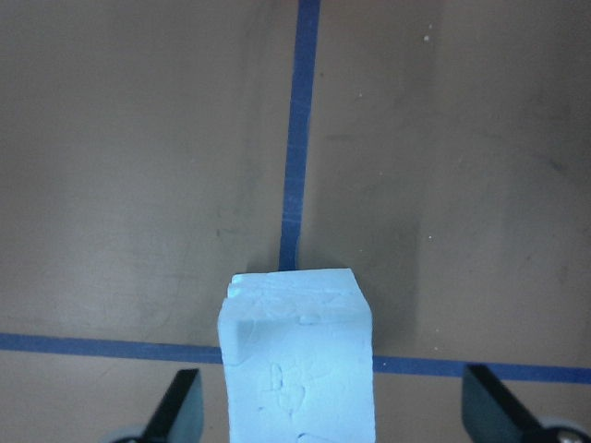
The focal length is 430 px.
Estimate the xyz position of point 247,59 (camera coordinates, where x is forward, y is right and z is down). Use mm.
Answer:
(198, -25, -74)

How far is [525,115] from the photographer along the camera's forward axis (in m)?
0.206

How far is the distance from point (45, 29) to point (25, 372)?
0.177 meters

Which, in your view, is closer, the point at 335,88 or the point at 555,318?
the point at 335,88

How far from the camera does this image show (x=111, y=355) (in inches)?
8.98

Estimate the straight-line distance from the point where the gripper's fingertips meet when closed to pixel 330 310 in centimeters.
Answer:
2.5

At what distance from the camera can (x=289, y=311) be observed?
0.169m

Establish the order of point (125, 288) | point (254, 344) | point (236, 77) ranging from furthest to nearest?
point (125, 288) → point (236, 77) → point (254, 344)

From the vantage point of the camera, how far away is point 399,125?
0.206 meters

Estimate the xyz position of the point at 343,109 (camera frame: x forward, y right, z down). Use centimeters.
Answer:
(20.4, 2.0, -5.2)

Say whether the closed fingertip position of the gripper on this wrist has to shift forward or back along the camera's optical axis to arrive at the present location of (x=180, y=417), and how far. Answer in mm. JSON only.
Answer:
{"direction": "back", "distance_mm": 40}

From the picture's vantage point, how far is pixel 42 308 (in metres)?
0.222

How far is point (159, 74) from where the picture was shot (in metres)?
0.199

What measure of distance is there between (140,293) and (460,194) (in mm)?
170

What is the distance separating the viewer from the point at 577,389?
0.239 metres

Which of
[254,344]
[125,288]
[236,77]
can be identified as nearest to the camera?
[254,344]

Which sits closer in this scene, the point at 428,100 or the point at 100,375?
the point at 428,100

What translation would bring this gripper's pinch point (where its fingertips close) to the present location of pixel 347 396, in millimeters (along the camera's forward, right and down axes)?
(10, 8, 11)

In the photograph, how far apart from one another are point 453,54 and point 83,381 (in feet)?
0.832

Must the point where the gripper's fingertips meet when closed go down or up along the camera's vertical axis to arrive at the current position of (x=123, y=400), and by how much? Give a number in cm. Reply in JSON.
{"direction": "down", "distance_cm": 4.0}

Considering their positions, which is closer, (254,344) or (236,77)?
(254,344)

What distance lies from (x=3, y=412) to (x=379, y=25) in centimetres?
28.4

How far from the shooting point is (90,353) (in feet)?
0.746

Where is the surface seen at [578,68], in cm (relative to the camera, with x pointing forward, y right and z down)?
(20.2, 13.2, -7.1)

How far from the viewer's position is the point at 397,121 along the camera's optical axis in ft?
0.674

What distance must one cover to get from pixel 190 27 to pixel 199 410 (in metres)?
0.161

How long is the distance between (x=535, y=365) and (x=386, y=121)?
0.520 feet
